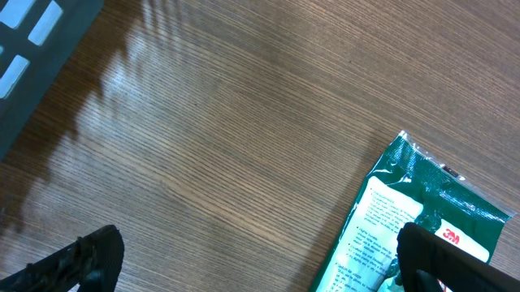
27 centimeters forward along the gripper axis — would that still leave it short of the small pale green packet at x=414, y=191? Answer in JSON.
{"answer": false}
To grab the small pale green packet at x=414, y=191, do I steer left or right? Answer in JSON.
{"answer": "right"}
